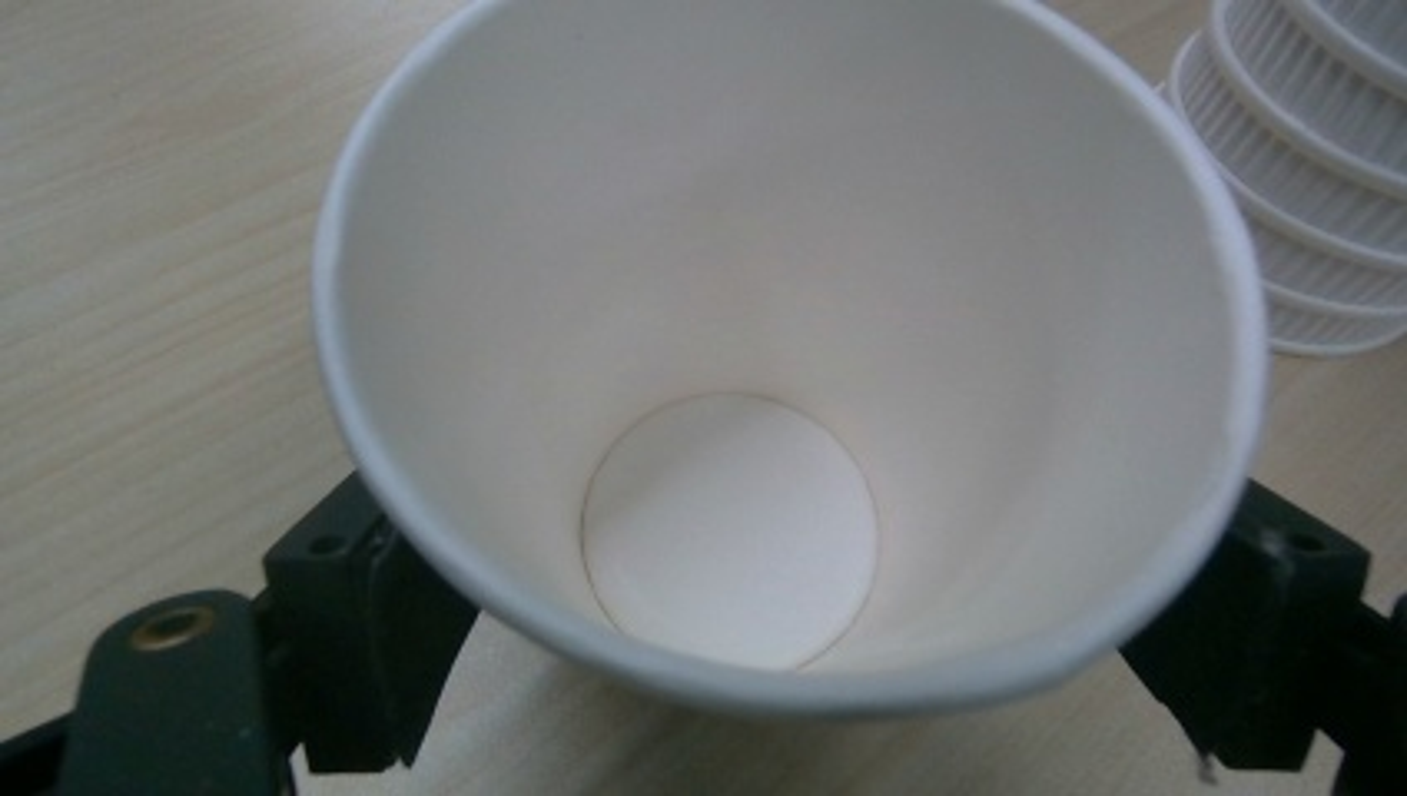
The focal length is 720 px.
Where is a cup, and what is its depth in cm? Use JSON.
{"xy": [781, 333], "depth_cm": 12.0}
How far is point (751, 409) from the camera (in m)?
0.140
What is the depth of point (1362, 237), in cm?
13.7
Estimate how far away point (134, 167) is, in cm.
18.2
